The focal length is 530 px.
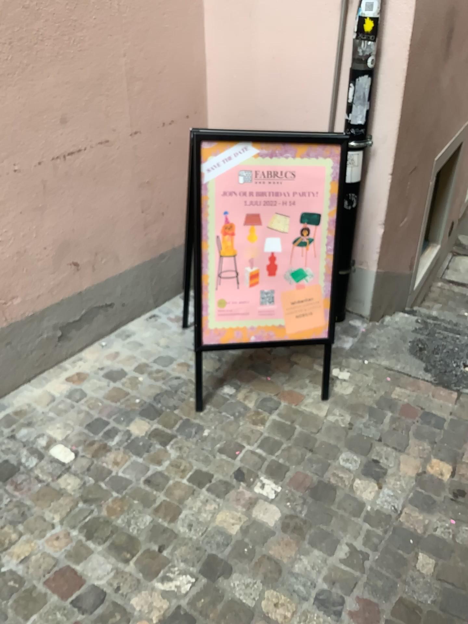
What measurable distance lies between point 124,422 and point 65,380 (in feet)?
1.31

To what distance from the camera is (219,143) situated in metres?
2.08

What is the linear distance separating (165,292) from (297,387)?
1064 mm

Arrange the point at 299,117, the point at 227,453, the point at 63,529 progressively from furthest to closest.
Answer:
the point at 299,117 > the point at 227,453 > the point at 63,529

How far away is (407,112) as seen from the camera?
2.53 m

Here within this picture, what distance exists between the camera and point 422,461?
6.88ft

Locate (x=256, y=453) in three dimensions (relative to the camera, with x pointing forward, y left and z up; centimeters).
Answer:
(206, -9, -58)

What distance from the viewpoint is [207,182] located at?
6.84 feet

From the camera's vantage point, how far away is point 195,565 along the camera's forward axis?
5.33 feet

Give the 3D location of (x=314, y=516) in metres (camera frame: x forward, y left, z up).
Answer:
(1.81, -0.28, -0.73)

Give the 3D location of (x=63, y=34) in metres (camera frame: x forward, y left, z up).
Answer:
(2.02, 0.65, 1.04)

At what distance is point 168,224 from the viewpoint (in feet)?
9.63

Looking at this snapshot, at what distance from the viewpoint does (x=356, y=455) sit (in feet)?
6.86

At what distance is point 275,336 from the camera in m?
2.28

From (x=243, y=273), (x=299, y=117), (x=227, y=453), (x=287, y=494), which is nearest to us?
(x=287, y=494)

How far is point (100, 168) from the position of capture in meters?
2.38

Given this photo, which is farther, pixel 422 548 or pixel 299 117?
pixel 299 117

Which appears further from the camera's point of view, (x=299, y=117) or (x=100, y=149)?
(x=299, y=117)

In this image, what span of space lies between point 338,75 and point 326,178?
64cm

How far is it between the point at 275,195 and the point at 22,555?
157 cm

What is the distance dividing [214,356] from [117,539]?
102 centimetres

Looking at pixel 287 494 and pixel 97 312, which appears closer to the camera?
pixel 287 494

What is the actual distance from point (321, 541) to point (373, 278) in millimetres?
1754
